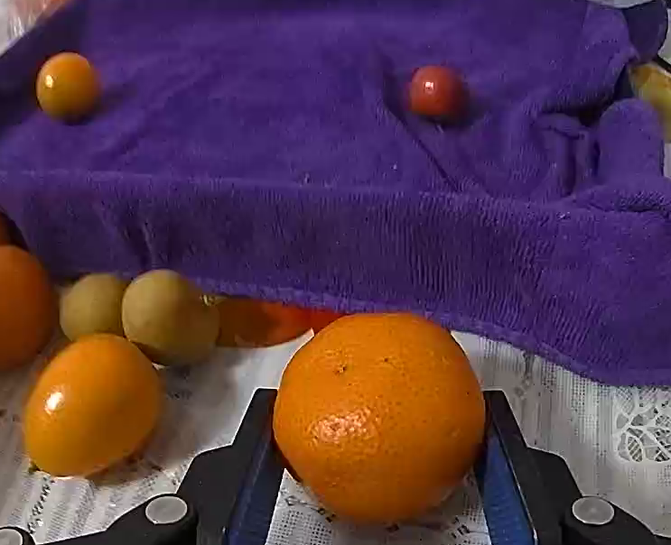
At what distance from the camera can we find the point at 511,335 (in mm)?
140

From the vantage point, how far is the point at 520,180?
17.8 centimetres

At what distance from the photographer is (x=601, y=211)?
0.120 m

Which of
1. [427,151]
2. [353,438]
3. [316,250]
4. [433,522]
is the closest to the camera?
[353,438]

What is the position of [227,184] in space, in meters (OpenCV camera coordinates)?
(-0.029, -0.023, 0.146)

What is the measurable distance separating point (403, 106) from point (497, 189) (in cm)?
6.1

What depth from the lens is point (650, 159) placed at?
134 mm

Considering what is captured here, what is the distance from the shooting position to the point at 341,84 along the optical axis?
23.3cm

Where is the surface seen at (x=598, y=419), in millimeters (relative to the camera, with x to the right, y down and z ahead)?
(65, 37, 125)

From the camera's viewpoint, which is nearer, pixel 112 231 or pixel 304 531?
pixel 304 531

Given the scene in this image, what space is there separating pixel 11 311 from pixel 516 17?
0.249 meters

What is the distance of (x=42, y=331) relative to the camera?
0.162 m

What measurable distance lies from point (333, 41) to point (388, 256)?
16.8cm

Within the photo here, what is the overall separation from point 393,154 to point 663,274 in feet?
0.350

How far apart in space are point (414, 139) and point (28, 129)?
212 mm

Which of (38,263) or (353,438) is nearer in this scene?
(353,438)

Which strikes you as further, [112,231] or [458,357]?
[112,231]

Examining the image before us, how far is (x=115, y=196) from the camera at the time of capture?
156mm

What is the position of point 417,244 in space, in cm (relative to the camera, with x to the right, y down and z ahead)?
(2.0, -0.7, 13.6)

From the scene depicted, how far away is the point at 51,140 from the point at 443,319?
21.7 cm

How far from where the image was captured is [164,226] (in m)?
0.156

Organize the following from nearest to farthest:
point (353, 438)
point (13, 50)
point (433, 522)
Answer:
1. point (353, 438)
2. point (433, 522)
3. point (13, 50)

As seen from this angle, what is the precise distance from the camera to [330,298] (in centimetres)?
15.5
